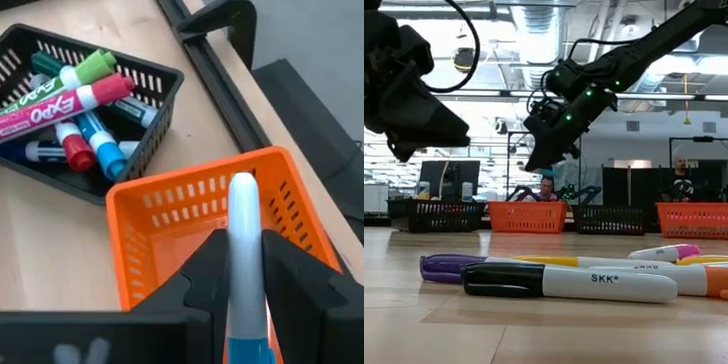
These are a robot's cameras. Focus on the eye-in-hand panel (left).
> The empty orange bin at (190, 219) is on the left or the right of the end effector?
Left for the empty orange bin at (190, 219).
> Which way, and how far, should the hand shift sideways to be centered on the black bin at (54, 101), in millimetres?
I'd say 122 mm to the left.
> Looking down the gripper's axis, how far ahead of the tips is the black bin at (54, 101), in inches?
5.5 in along the approach axis.
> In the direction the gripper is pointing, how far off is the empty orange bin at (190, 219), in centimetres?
About 11.4 cm along the axis.
